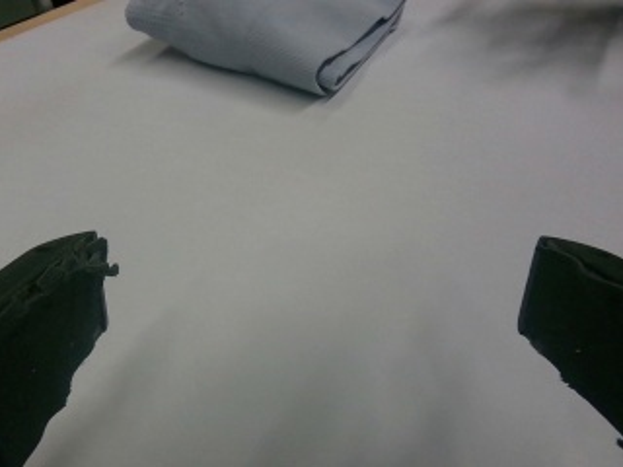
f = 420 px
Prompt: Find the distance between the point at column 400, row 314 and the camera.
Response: Close to 164 mm.

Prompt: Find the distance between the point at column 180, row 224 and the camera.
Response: Close to 198 mm.

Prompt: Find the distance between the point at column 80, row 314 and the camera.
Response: Close to 76 mm.

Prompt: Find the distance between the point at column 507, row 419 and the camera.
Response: Close to 138 mm.

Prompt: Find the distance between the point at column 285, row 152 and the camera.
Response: Close to 237 mm.

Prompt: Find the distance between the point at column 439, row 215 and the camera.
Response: Close to 201 mm.

